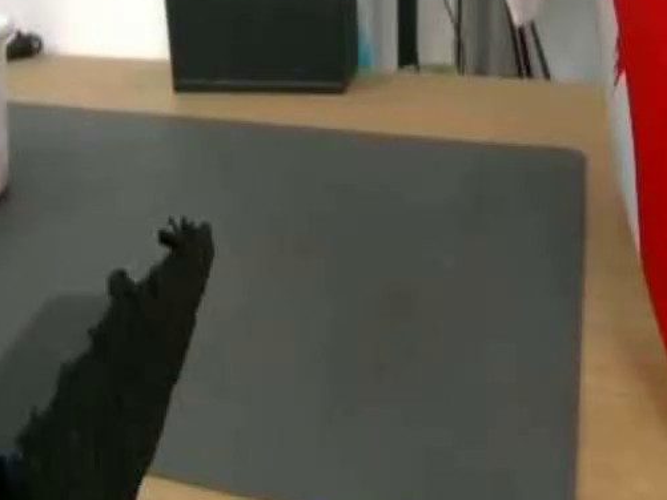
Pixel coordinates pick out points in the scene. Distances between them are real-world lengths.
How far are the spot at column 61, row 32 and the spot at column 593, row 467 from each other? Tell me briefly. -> About 96.7 cm apart.
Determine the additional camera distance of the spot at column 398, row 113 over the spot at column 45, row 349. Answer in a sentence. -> The spot at column 398, row 113 is 53.8 cm farther back.
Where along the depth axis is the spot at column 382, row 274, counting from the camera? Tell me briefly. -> 33.1 cm from the camera.
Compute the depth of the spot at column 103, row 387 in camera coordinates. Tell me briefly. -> 9.7 cm, roughly.
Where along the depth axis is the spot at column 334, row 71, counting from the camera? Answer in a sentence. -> It's roughly 74.2 cm from the lens.
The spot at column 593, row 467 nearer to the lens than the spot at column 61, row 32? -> Yes.
